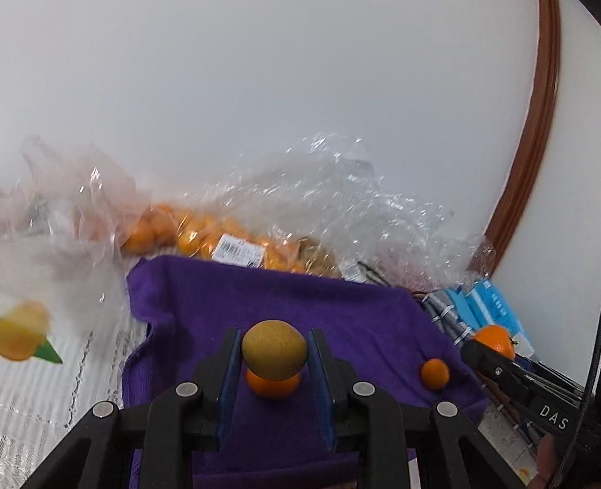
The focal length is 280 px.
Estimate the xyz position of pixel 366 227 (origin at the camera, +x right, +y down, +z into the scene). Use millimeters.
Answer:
(109, -29, 455)

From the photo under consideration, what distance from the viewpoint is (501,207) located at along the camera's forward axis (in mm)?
600

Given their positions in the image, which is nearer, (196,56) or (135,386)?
(135,386)

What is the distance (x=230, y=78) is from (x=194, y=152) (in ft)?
0.39

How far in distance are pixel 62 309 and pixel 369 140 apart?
47.5 centimetres

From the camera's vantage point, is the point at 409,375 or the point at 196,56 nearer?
the point at 409,375

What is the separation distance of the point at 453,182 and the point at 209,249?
509 millimetres

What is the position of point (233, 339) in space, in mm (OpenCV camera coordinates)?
(-26, 37, 103)

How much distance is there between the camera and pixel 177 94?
0.32 metres

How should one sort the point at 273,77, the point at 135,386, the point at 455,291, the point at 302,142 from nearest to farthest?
the point at 135,386
the point at 273,77
the point at 302,142
the point at 455,291

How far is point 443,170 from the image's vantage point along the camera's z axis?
1.678 feet

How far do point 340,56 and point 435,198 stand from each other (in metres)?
0.34

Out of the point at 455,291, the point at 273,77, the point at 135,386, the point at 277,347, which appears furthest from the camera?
the point at 455,291

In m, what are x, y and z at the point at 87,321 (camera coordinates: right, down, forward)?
(-0.181, 0.063, 0.181)

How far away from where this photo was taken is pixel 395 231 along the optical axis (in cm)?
48.5

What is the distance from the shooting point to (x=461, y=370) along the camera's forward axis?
0.857ft

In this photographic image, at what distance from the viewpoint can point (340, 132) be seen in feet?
1.37

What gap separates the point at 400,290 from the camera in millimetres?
378

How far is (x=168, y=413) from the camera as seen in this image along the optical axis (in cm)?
6.0

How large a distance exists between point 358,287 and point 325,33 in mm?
374

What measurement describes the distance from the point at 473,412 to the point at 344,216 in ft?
1.08

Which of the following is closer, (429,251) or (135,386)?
(135,386)

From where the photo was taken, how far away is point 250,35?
30.8cm
